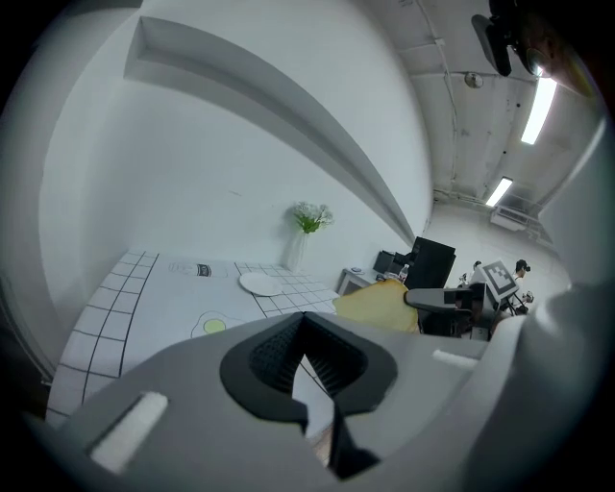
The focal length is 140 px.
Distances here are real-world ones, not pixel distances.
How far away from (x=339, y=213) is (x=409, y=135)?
1.14 meters

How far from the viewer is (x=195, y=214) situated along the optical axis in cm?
45.3

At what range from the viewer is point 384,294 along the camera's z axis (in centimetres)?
21.8

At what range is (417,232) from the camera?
2319mm

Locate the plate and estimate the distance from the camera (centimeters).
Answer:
(258, 283), 48.3 centimeters

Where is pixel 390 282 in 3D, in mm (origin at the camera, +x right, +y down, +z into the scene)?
(147, 67, 228)

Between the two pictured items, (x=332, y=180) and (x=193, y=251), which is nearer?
(x=193, y=251)

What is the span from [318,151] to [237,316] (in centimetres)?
79.1

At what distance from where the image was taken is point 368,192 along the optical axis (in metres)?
1.09

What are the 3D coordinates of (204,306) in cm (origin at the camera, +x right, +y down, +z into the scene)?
(-24.3, 15.0, 29.2)

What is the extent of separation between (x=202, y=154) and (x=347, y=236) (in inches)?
39.69

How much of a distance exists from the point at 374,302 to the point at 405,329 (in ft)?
0.21

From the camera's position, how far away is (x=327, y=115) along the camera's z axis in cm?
48.8

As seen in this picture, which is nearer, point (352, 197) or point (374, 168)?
point (374, 168)

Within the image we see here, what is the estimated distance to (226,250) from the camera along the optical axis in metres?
0.57

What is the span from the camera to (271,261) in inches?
28.90

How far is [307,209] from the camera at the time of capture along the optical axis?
65.2 centimetres

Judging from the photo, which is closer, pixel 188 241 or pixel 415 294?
pixel 415 294
